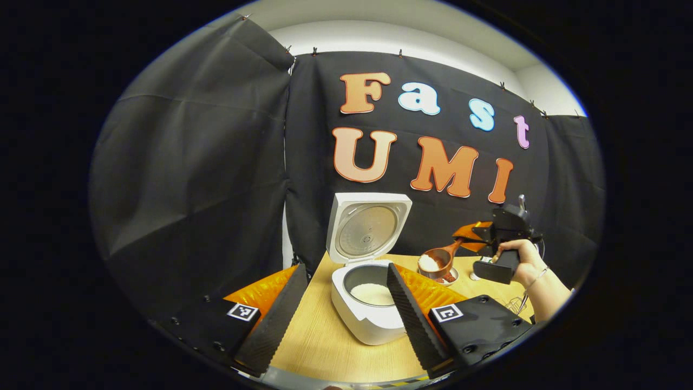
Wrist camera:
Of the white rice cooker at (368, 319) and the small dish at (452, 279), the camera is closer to the white rice cooker.
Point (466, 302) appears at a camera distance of 6 cm.
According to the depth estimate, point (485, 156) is 72 cm from the camera.
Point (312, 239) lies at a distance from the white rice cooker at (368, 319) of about 85 cm.
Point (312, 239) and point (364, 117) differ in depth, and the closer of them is point (364, 117).
